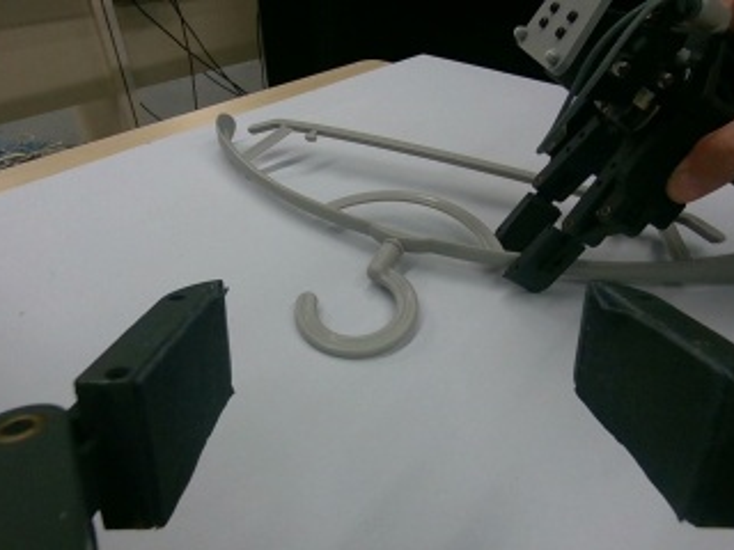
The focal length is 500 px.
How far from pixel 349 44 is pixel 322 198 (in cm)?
118.2

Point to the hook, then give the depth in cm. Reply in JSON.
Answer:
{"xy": [356, 344], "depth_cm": 24.8}

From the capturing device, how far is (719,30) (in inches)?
8.01

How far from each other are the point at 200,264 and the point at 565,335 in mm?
213

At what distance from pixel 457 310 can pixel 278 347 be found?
0.10 metres

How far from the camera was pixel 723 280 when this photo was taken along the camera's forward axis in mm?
288

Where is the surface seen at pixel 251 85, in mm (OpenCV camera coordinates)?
(-410, -669, 1756)

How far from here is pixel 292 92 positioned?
23.97 inches

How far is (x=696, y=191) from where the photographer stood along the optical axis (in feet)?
0.69

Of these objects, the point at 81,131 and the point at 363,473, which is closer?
the point at 363,473

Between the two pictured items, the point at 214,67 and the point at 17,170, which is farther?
the point at 214,67

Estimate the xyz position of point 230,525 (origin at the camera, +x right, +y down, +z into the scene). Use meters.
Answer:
(-0.050, 0.091, 0.180)

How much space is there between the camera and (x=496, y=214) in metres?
0.35

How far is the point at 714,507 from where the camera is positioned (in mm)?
72

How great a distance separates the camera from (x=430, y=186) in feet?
1.25

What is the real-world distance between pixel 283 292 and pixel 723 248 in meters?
0.28

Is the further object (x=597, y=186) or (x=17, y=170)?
(x=17, y=170)

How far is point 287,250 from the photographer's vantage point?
316mm
